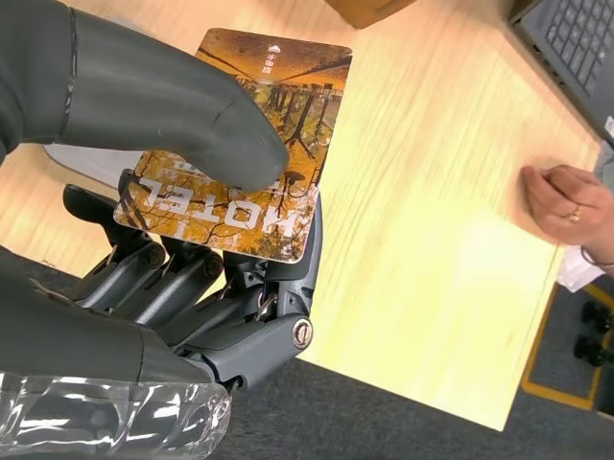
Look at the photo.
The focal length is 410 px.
Pick the farther one: the point at (361, 119) or the point at (463, 34).
The point at (463, 34) is further away.

Pick the farther one: the point at (329, 23) or the point at (250, 401).
The point at (250, 401) is further away.

Pick the farther one: the point at (365, 282) or the point at (490, 241).
The point at (490, 241) is further away.

How distant is the point at (490, 241) from the point at (470, 231)?
About 3.3 cm.

Quick one: depth of the point at (470, 231)?
Roughly 41.6 cm from the viewpoint.

Distance of the point at (329, 23) relative to the point at (463, 34)?
About 14.9 cm, straight-line.

